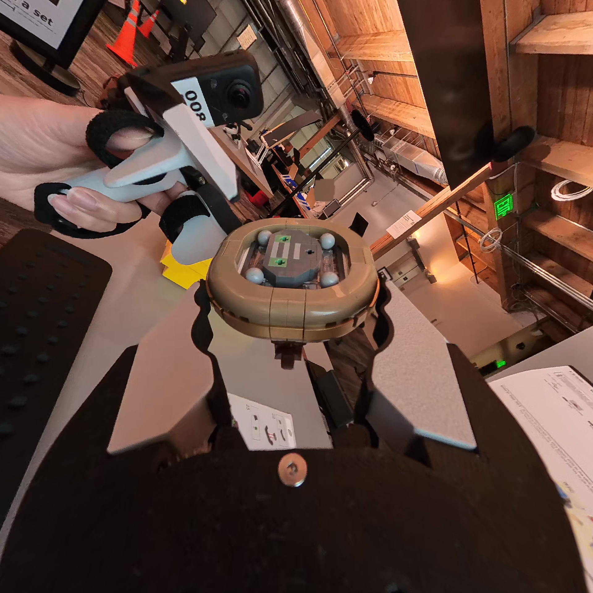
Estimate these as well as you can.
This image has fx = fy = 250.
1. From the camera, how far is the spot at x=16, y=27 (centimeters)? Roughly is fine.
About 44 centimeters
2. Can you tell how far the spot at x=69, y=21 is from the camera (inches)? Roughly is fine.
About 18 inches
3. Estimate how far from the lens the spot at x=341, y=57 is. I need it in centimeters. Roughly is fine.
About 488 centimeters
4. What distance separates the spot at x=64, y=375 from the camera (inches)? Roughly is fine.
About 9 inches
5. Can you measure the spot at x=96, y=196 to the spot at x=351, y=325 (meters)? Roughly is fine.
About 0.19 meters
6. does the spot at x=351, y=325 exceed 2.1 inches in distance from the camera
Yes
